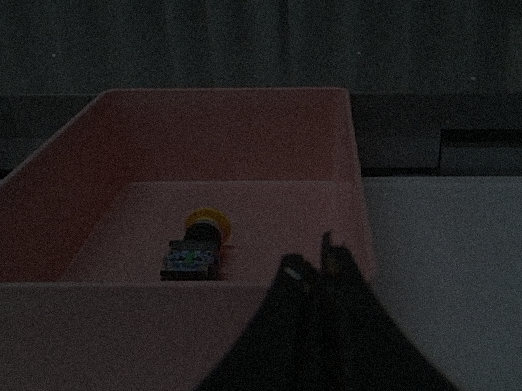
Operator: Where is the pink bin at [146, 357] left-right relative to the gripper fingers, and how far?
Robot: 3 inches left
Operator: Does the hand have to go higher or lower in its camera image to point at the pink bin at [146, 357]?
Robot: down
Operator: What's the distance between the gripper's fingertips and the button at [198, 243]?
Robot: 13 inches
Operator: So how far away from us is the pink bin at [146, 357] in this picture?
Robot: 12 inches
